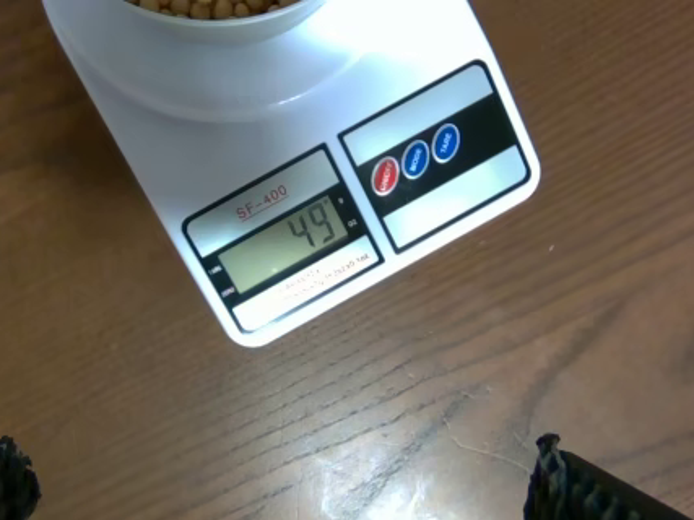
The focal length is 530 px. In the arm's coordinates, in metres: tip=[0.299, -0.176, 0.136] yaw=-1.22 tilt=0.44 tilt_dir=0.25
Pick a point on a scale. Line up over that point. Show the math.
Scale: at (325, 147)
Going straight down, the gripper lands at: (267, 361)
Error right in the image ≈ 0.022 m
Error up in the image ≈ 0.091 m
Image right, in the arm's axes = (cos(yaw), sin(yaw)) = (cos(-1.22), sin(-1.22)) = (0.344, -0.939)
Image up, in the arm's axes = (-sin(yaw), cos(yaw)) = (0.939, 0.344)
Move = error right * image right + error up * image up = 0.022 * (0.344, -0.939) + 0.091 * (0.939, 0.344) = (0.093, 0.011) m
New position = tip + move = (0.299, -0.176) + (0.093, 0.011) = (0.392, -0.165) m
Distance to move = sqrt(0.093^2 + 0.011^2) = 0.094 m
Lined up before the move (within 0.02 m)? 0.094 >= 0.02, so no
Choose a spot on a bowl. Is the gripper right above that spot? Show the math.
Bowl: at (236, 31)
Going straight down, the gripper lands at: (267, 361)
Error right in the image ≈ -0.013 m
Error up in the image ≈ 0.119 m
Image right, in the arm's axes = (cos(yaw), sin(yaw)) = (cos(-1.22), sin(-1.22)) = (0.344, -0.939)
Image up, in the arm's axes = (-sin(yaw), cos(yaw)) = (0.939, 0.344)
Move = error right * image right + error up * image up = -0.013 * (0.344, -0.939) + 0.119 * (0.939, 0.344) = (0.107, 0.053) m
New position = tip + move = (0.299, -0.176) + (0.107, 0.053) = (0.406, -0.123) m
Distance to move = sqrt(0.107^2 + 0.053^2) = 0.119 m
Lined up (within 0.02 m)? 0.119 >= 0.02, so no
